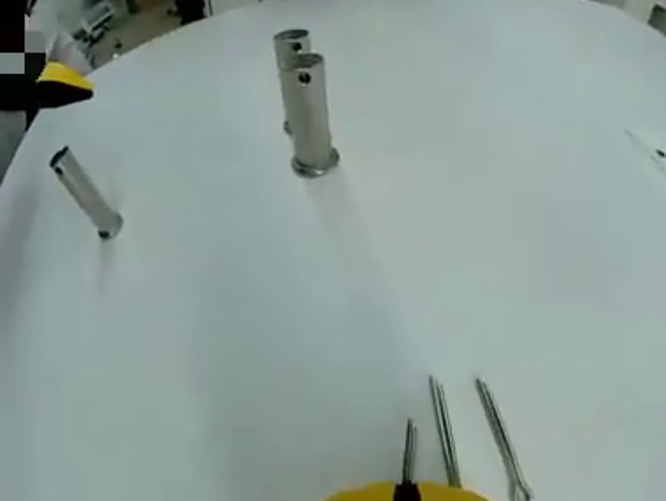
- Of the spot at [575, 417] and the spot at [169, 375], which lies nearer to the camera?
- In this photo, of the spot at [575, 417] and the spot at [169, 375], the one closer to the camera is the spot at [575, 417].
- 90 millimetres — is the spot at [95, 422] closer than that to the camera? True or false?
- false
- Measure the straight-line distance from the spot at [513, 440] to the spot at [355, 289].
- Measured in 3D, the distance from the spot at [513, 440] to the spot at [355, 289] is 90 millimetres.
